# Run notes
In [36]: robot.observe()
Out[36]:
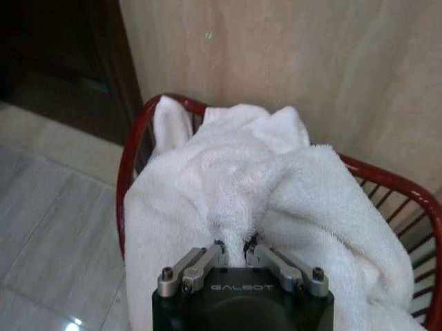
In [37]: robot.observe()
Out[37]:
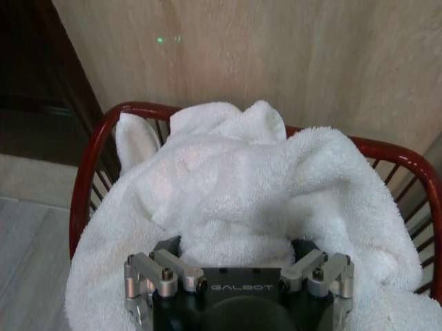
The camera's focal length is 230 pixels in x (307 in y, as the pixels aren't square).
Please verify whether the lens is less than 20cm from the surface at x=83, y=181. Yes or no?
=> No
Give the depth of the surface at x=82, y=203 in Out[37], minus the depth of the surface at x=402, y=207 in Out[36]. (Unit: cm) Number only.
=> -6.8
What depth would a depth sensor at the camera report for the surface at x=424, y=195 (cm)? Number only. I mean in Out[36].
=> 32.5
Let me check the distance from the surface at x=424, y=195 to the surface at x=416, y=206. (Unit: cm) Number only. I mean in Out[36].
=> 3.4
